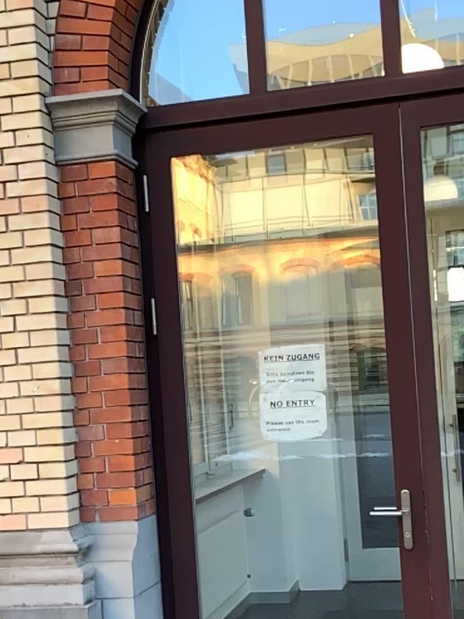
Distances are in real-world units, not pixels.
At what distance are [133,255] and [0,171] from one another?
2.18 ft

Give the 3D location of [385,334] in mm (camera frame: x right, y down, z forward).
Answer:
(654, 107, 4443)

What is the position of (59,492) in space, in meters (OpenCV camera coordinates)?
(-0.72, 0.77, 4.35)

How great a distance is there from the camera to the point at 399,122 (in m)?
4.38

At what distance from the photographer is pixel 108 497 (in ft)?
14.4

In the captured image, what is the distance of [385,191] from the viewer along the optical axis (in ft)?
14.6

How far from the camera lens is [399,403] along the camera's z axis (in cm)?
438

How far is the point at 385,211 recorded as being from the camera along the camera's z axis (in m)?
4.47

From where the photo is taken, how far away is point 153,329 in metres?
4.59

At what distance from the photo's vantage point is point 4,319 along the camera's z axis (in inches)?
174

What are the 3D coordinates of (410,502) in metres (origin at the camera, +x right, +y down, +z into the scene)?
(0.74, 0.80, 4.32)

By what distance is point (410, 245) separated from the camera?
4.43 m

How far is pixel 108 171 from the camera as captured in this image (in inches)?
182
